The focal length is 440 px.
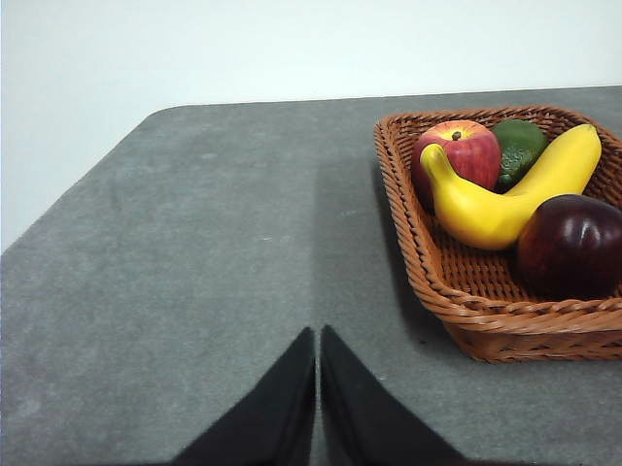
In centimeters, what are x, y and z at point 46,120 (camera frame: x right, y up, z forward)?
(-44.0, 18.3, 71.7)

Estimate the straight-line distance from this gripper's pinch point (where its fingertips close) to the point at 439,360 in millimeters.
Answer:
157

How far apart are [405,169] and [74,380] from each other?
292 mm

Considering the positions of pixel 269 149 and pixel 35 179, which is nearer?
pixel 269 149

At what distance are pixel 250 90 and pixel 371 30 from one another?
203 millimetres

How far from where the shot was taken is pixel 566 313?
0.204m

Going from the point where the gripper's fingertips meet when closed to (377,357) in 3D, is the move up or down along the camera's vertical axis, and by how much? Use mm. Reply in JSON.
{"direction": "down", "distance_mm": 44}

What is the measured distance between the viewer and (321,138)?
565 mm

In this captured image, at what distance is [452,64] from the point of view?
0.675m

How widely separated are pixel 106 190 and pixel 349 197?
0.252 m

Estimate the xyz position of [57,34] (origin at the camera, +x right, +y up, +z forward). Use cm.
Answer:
(-38.3, 29.3, 64.9)

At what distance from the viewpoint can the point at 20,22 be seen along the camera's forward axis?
63.9 cm

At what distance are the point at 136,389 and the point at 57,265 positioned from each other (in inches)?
6.26

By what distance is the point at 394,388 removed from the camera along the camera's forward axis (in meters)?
0.242

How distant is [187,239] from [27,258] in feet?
0.417

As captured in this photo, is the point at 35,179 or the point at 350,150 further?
the point at 35,179

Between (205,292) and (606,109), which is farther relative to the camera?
(606,109)

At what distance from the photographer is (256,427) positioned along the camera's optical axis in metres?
0.075

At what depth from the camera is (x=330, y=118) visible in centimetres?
62.9

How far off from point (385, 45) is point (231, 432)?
673mm

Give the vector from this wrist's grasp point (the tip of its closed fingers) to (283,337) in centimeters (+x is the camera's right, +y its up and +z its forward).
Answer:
(-2.3, -3.6, 15.5)

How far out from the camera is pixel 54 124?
2.365ft

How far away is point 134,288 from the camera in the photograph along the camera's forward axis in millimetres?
324

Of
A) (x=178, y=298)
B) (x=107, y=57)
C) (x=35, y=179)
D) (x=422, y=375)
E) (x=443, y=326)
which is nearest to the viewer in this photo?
(x=422, y=375)

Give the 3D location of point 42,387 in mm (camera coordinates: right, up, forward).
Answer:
(-158, -88, 253)

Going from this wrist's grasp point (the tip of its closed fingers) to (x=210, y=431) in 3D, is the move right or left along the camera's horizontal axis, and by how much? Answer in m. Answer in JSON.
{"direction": "left", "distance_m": 0.019}

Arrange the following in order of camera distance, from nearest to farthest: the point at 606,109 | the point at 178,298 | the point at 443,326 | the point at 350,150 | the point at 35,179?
the point at 443,326 → the point at 178,298 → the point at 350,150 → the point at 606,109 → the point at 35,179
